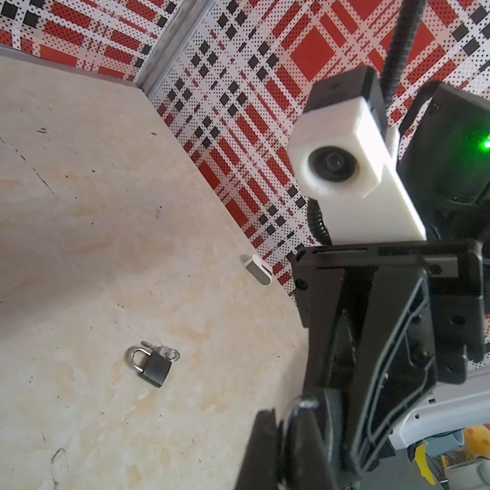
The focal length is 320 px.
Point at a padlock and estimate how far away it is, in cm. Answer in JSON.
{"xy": [153, 370], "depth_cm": 38.1}
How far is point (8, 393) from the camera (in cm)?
28.3
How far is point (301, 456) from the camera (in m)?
0.074
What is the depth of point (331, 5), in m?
0.619
